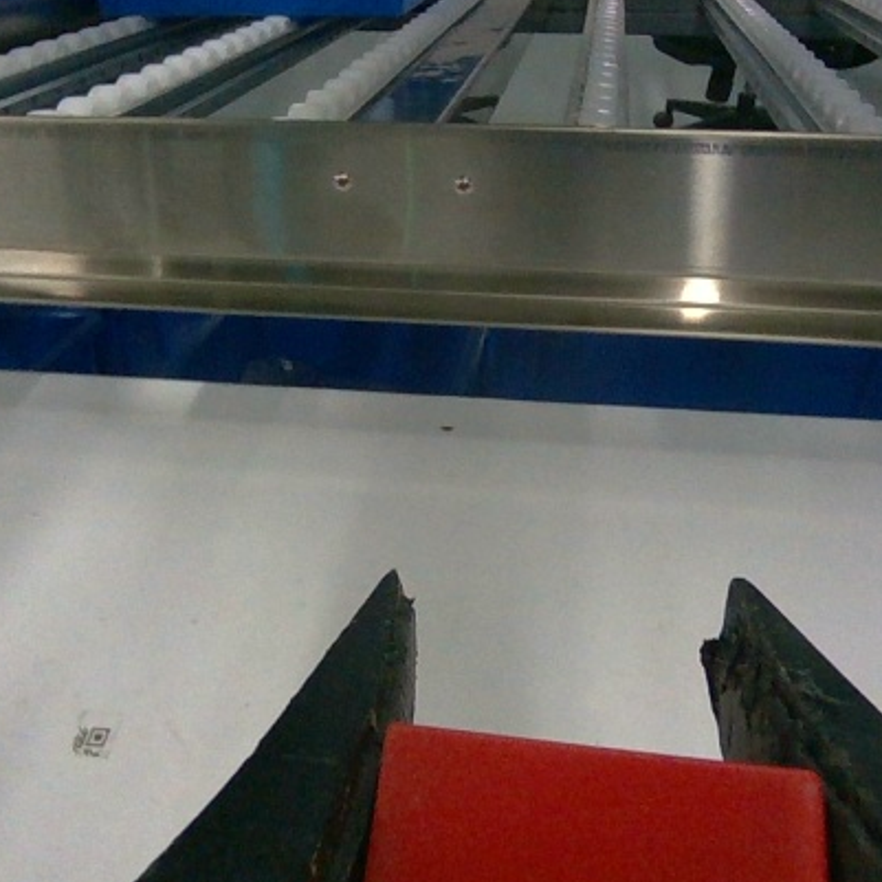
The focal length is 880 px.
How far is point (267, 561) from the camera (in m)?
0.432
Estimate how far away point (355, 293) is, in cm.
44.7
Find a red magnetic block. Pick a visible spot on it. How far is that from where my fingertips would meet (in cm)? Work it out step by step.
Where the fingertips would meet: at (563, 605), depth ≈ 10.1 cm
Red magnetic block: at (491, 825), depth ≈ 6.5 cm
Ahead = object depth − fingertip depth = 6.5 − 10.1 = -3.6 cm
Right of the fingertips ≈ -0.9 cm
Down from the fingertips ≈ 0.8 cm
Distance = √(ahead² + right² + down²) = √((-3.6)² + (-0.9)² + 0.8²) = 3.8 cm
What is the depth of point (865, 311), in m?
0.417
